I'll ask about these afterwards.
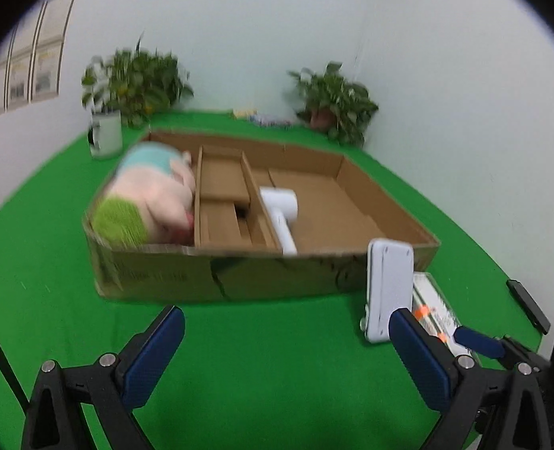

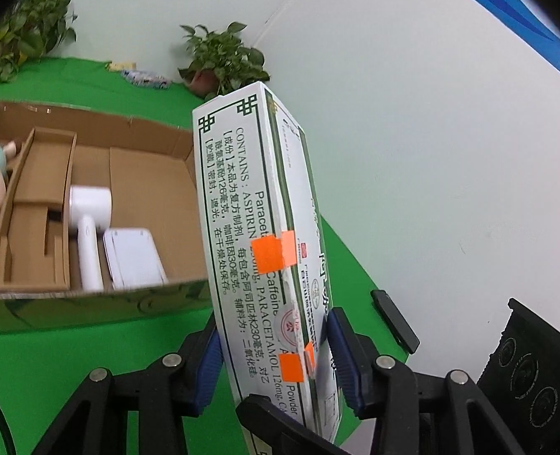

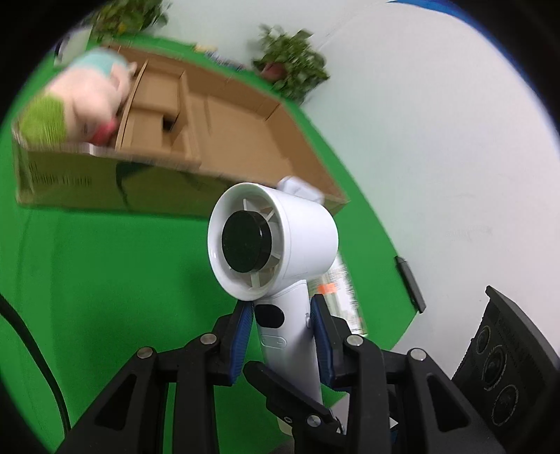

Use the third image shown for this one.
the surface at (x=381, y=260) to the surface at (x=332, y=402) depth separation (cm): 32.1
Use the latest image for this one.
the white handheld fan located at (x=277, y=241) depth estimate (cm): 8.5
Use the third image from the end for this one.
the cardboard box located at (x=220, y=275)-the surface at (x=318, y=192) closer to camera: cardboard box located at (x=220, y=275)
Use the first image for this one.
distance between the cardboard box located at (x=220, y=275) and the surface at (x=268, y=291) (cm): 5.6
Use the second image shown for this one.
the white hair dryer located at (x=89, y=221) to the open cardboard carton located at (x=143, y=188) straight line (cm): 16.6
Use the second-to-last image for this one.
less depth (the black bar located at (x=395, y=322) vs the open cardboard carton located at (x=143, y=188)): open cardboard carton
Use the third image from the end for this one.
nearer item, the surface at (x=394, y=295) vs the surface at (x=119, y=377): surface at (x=119, y=377)
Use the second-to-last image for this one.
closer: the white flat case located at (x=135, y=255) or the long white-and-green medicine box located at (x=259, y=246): long white-and-green medicine box
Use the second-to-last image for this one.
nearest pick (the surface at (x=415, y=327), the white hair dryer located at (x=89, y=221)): white hair dryer located at (x=89, y=221)
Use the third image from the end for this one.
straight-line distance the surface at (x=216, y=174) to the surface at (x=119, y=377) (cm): 34.0
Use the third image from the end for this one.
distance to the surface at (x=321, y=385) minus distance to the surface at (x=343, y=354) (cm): -3.2
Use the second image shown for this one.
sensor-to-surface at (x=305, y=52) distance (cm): 86.5
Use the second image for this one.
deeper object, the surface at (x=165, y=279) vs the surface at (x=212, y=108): surface at (x=165, y=279)
